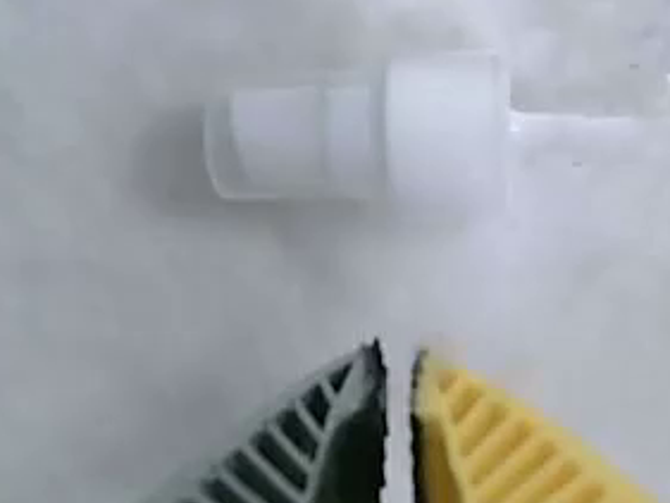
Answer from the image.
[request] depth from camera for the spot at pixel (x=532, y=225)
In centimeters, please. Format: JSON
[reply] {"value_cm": 15.5}
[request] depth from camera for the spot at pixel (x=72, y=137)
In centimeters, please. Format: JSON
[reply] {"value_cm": 16.2}
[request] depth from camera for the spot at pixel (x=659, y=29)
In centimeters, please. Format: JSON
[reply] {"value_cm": 15.3}
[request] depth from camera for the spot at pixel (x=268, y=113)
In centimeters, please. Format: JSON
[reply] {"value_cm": 15.1}
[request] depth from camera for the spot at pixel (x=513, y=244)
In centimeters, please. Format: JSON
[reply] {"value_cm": 15.6}
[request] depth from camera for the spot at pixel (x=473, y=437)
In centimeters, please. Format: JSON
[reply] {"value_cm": 12.0}
